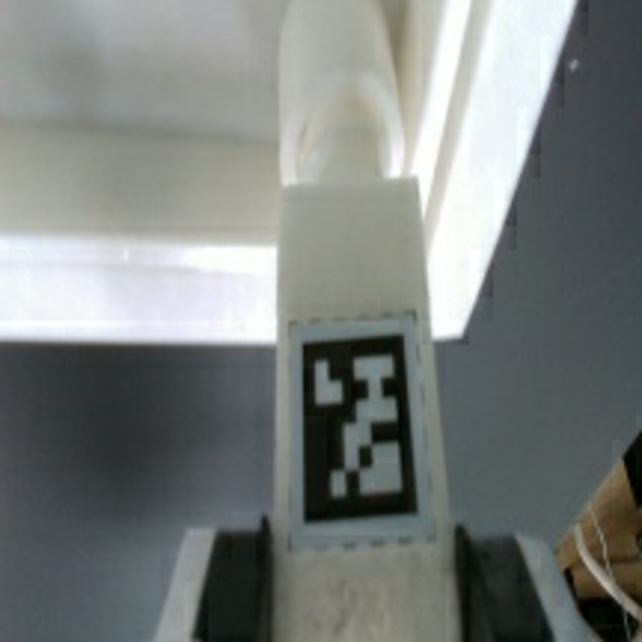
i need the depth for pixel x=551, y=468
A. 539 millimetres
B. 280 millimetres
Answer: B.
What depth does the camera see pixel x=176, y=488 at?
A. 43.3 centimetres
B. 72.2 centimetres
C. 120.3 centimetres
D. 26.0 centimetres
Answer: D.
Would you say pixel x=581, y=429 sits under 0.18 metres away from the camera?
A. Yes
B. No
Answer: B.
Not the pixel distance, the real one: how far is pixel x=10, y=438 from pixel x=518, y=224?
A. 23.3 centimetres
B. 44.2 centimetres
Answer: A.
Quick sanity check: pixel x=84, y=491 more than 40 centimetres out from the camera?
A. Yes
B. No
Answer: B.
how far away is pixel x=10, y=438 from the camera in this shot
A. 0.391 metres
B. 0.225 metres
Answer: B.
